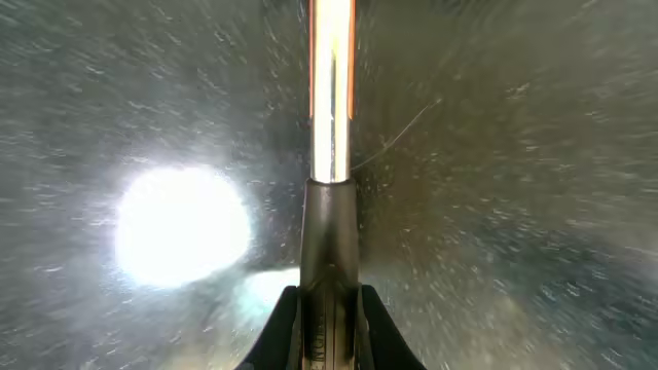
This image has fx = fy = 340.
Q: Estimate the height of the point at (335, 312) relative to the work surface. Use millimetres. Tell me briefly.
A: It's 60 mm up.
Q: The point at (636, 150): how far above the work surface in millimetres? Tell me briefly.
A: Its height is 0 mm.
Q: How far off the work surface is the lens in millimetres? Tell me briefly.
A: It's 146 mm up.
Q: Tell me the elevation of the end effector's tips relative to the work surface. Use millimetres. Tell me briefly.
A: The drop is 51 mm.
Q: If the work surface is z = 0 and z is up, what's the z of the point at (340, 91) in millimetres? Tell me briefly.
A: It's 57 mm up.
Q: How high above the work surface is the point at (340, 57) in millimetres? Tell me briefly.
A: It's 58 mm up.
